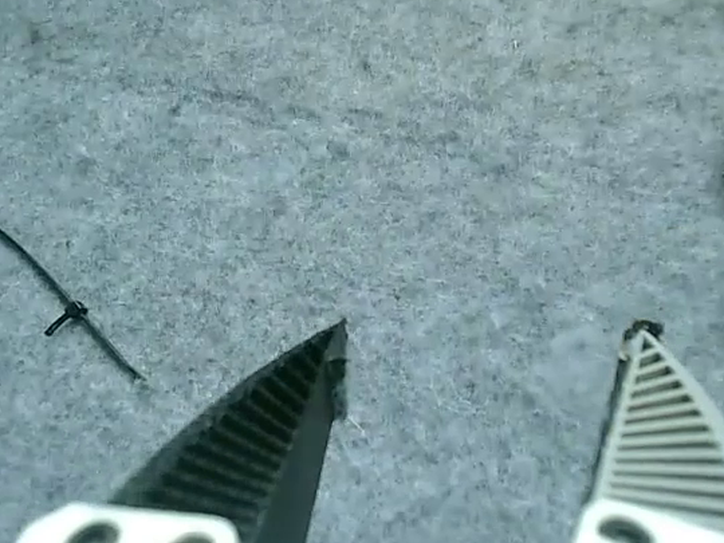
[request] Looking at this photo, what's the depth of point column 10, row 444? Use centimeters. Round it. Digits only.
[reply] 19
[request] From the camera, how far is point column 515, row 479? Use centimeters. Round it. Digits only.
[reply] 17
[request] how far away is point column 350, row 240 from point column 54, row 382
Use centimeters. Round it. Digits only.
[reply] 10
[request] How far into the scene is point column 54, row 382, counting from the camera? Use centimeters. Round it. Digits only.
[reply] 19
